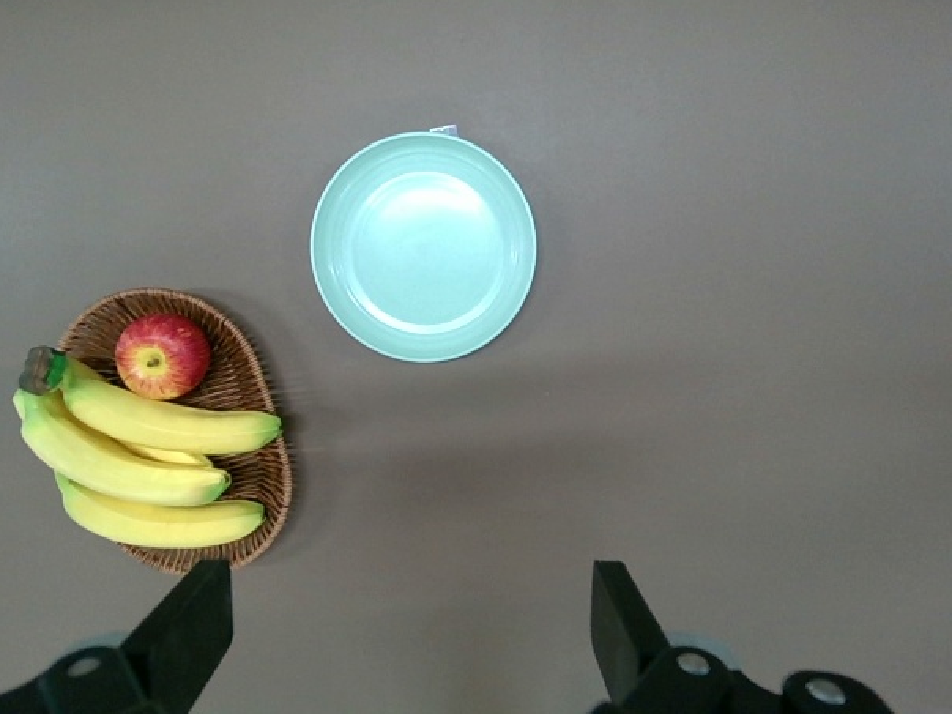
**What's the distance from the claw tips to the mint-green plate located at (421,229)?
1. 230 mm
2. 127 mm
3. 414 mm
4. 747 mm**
3

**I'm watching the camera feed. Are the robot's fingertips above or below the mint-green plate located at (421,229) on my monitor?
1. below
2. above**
1

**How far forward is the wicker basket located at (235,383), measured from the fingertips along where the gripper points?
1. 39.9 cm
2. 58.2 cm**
1

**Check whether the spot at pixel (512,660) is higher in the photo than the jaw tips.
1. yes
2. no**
2

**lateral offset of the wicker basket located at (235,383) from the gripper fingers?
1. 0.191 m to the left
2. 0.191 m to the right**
1

